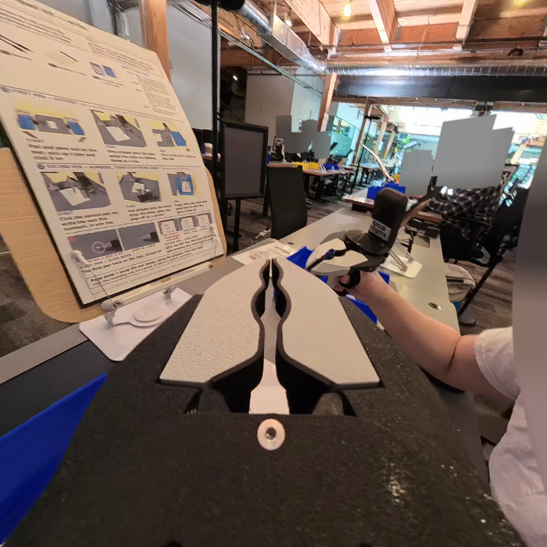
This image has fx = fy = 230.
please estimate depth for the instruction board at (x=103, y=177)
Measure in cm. I'd estimate 35.3 cm.
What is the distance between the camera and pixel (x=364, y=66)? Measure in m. Roughly 4.456 m from the viewpoint.
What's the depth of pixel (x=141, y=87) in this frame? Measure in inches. Around 16.6 in.
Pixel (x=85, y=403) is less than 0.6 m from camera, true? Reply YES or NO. YES
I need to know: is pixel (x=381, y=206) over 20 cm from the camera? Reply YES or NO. YES
